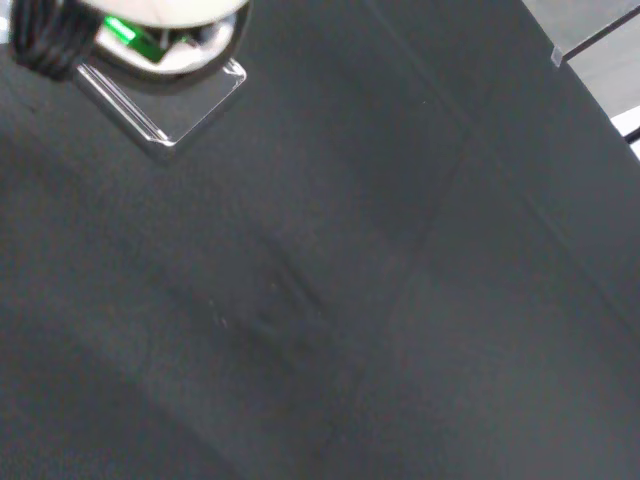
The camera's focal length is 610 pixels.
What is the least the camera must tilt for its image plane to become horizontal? around 45 deg
